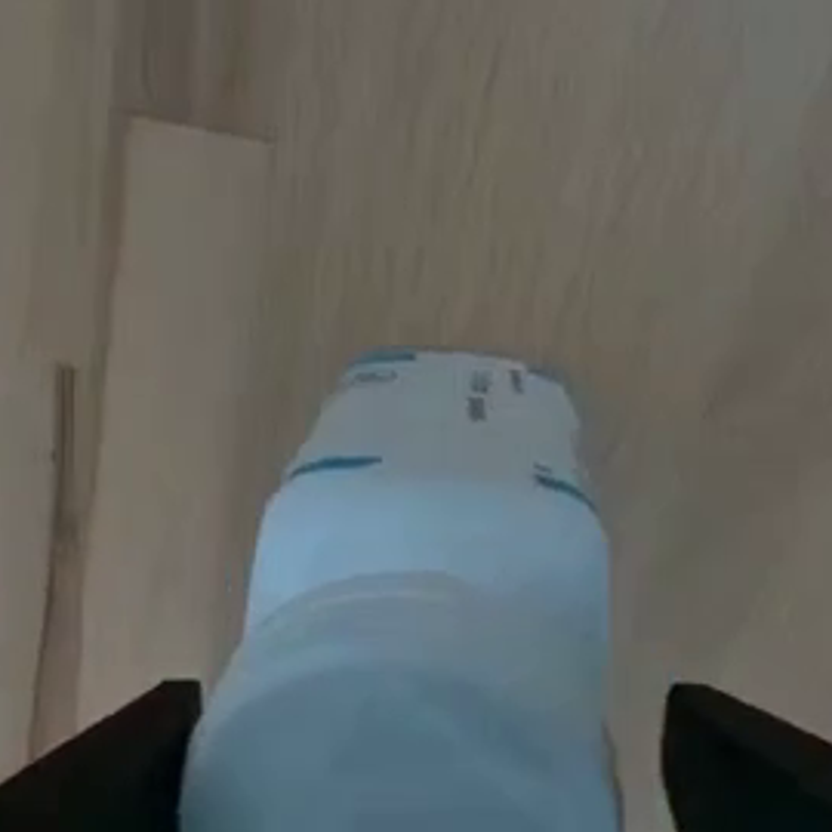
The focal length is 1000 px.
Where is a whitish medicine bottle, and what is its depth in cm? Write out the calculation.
Pixel: (417, 741)
Endpoints: (217, 681), (605, 681)
Span in the image = 605 - 217 = 388 px
Real span: about 3.7 cm
Depth = focal length * real span / span in the image = 1000 * 3.7 / 388 = 9.5 cm
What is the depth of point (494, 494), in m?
0.104
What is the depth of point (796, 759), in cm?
8.5
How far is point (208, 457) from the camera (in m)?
0.219
